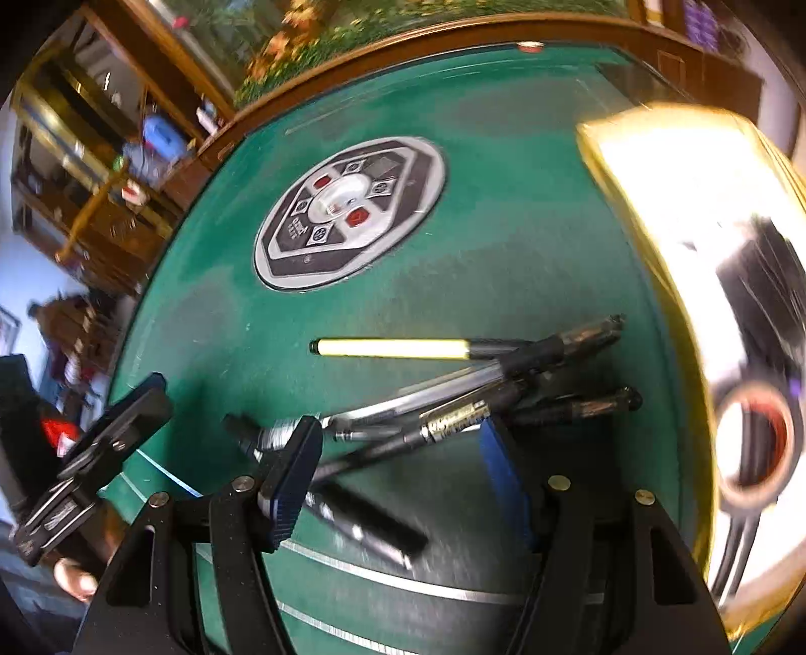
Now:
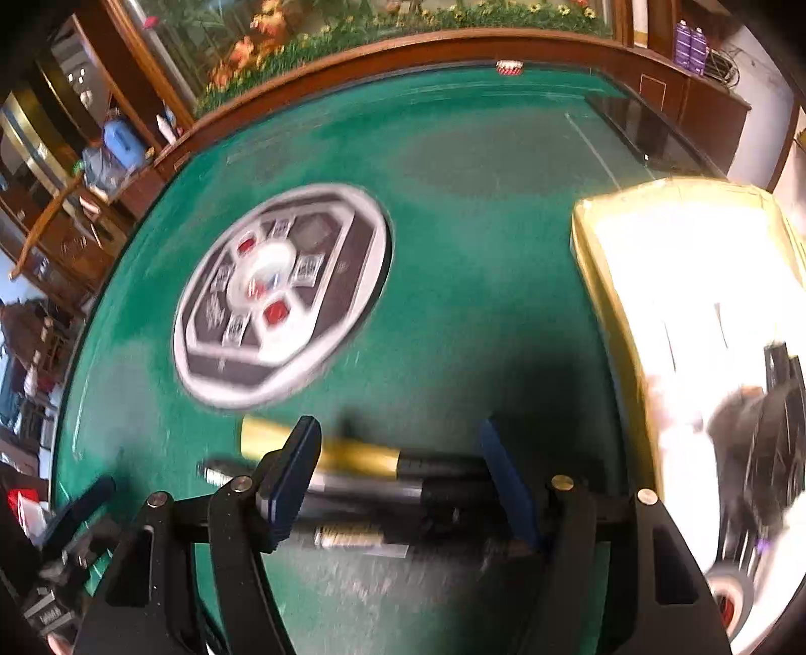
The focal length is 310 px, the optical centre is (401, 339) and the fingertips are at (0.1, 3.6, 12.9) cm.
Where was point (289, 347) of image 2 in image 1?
[372, 235]
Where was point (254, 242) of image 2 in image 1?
[329, 179]
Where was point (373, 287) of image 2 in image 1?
[436, 191]
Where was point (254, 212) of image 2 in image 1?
[325, 161]
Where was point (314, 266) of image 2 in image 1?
[387, 185]
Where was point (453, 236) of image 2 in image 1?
[493, 159]
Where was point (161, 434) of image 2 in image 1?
[241, 327]
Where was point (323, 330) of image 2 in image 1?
[400, 221]
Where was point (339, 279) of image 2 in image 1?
[409, 190]
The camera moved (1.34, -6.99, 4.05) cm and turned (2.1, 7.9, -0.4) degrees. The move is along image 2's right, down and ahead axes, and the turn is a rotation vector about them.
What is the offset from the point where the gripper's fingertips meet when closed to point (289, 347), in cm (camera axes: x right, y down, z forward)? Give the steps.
In image 1: (372, 235)
Lens distortion: small
Corrected for the turn = (372, 235) rotated by (-2.1, -7.9, 0.4) degrees = (329, 245)
Shift in y = 245 − 347 = -102 px
Pixels from centre = 245 − 339 = -94 px
Depth = (focal length × move down − pixels from centre × move ahead) ÷ shift = (310 × (-6.99) − (-94) × 4.05) ÷ (-102) = (-2166.9 − (-380.7)) ÷ (-102) = -1786.2 ÷ (-102) = 17.5 cm
Right of the camera ≈ -6.6 cm
Down from the camera ≈ 0.5 cm
From the fingertips = (right, down, depth) − fingertips = (-6.6, 0.5, 17.5) − (0.1, 3.6, 12.9) = (-6.7, -3.1, 4.6) cm
Is that point where the fingertips would close? no
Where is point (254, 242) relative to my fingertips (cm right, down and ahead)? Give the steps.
In image 1: (329, 179)
Lens distortion: too large to triangulate
Estimated depth ≈ 22.3 cm
Right of the camera ≈ -12.0 cm
Down from the camera ≈ -7.8 cm
From the fingertips = (right, down, depth) − fingertips = (-12.0, -7.8, 22.3) − (0.1, 3.6, 12.9) = (-12.1, -11.4, 9.4) cm
Is that point where the fingertips would close? no
